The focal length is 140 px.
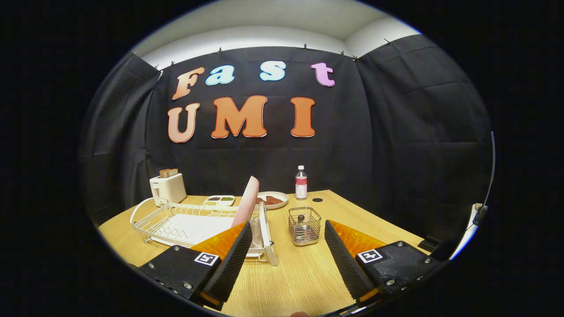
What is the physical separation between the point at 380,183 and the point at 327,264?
2.686 feet

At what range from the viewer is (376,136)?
82.8 cm

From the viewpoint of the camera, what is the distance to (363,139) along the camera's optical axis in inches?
33.84

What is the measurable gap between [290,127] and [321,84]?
44.7cm

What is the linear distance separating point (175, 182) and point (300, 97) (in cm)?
91.2

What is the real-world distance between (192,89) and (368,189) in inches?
59.14

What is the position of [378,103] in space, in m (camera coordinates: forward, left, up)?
(0.756, -0.642, 0.482)

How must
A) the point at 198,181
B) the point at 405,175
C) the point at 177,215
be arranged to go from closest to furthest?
1. the point at 177,215
2. the point at 405,175
3. the point at 198,181

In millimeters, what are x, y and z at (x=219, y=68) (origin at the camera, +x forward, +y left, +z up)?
(748, 483, 815)

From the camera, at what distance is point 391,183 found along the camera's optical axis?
2.383 ft

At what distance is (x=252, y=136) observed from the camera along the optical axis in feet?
2.655

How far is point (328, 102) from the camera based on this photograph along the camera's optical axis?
0.846m

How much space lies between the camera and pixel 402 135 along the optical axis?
0.632 m

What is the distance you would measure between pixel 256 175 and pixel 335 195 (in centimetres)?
46.8

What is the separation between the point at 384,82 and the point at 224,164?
123.6 centimetres

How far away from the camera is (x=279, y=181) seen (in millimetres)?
844

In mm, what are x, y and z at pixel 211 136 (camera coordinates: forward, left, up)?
(782, 445, 192)

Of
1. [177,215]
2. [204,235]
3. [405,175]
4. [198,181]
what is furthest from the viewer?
[198,181]

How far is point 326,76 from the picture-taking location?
32.74 inches

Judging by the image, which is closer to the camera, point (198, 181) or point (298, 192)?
point (298, 192)

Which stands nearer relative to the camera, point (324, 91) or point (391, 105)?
point (391, 105)

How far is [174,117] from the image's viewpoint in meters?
0.738
